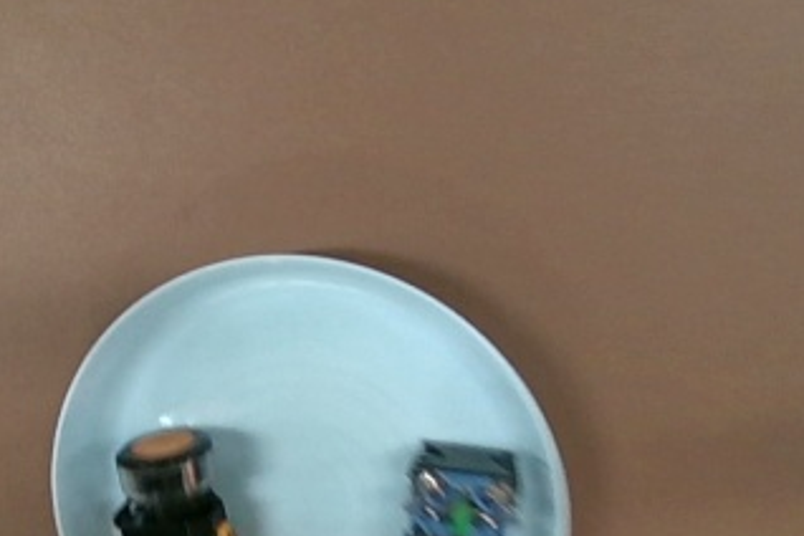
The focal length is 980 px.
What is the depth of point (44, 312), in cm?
37.1
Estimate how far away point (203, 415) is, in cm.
36.2
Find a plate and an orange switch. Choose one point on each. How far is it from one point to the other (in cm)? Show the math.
Plate: pixel (317, 360), depth ≈ 34.5 cm
Orange switch: pixel (175, 529), depth ≈ 34.8 cm
Gap across the image ≈ 7.8 cm
Depth gap = 34.8 − 34.5 = 0.3 cm
Total distance = √(gap across the image² + depth gap²) = √(7.8² + 0.3²) = 7.8 cm
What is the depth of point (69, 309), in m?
0.368
